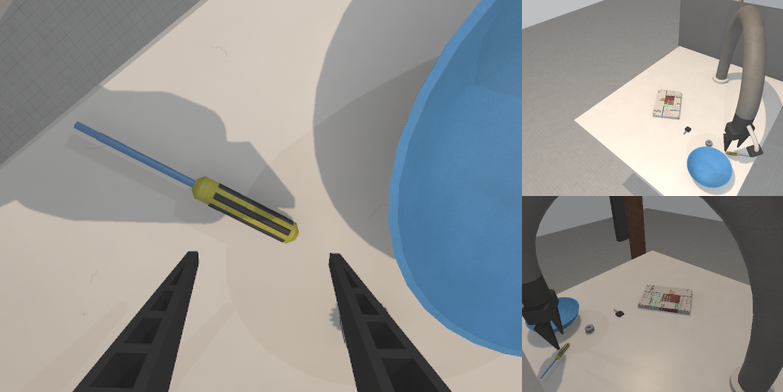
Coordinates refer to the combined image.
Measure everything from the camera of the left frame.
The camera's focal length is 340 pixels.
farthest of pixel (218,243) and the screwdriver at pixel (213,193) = Pixel (218,243).
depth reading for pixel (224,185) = 6.3 inches.
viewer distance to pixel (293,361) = 8.3 inches.
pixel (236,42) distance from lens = 5.3 inches.
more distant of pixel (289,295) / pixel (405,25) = Pixel (289,295).
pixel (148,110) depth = 5.8 inches.
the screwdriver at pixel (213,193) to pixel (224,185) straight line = 0.5 inches.
